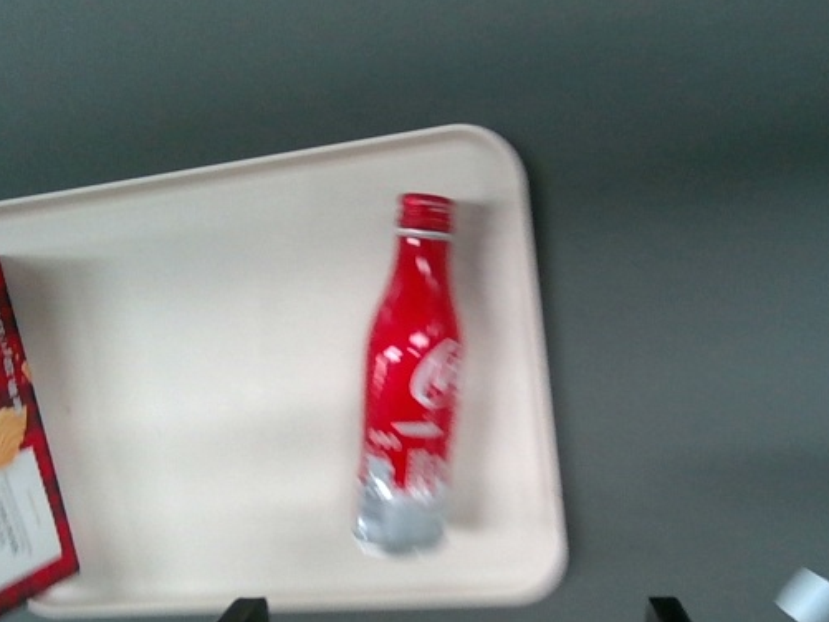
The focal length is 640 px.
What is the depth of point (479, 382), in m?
0.364
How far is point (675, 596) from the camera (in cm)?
36.9
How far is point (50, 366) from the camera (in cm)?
39.9
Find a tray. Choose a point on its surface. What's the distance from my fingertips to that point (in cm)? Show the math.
Where the fingertips would meet: at (450, 610), depth ≈ 15.5 cm
Tray: at (194, 303), depth ≈ 38.0 cm
Ahead = object depth - fingertip depth = 38.0 - 15.5 = 22.5 cm
Right of the fingertips ≈ -16.8 cm
Down from the fingertips ≈ -10.6 cm
Total distance = √(ahead² + right² + down²) = √(22.5² + (-16.8)² + (-10.6)²) = 30.0 cm
